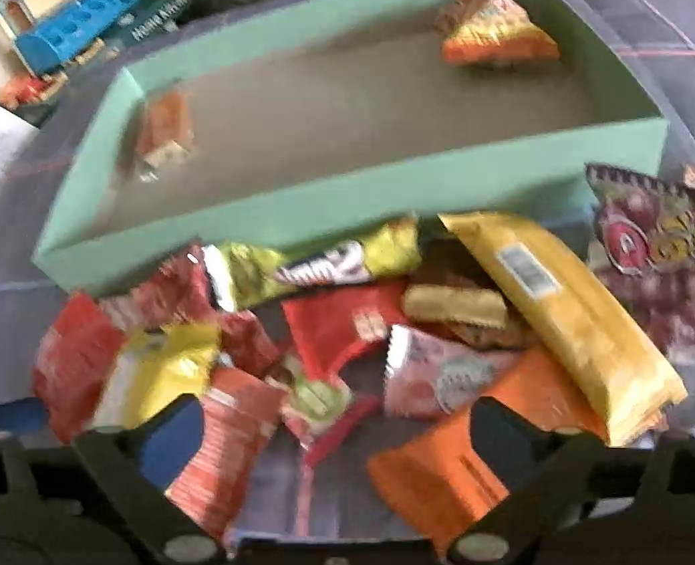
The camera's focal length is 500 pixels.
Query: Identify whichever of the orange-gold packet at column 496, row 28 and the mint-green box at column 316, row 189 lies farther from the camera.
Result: The orange-gold packet is more distant.
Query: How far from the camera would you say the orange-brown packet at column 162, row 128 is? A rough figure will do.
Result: 0.36 metres or so.
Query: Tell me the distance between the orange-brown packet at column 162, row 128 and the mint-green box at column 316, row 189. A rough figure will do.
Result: Roughly 0.19 metres in a straight line.
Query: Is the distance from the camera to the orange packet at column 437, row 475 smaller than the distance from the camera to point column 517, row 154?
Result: Yes.
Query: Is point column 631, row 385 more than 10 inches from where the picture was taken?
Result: No.
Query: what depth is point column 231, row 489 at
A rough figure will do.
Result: Close to 0.20 metres.
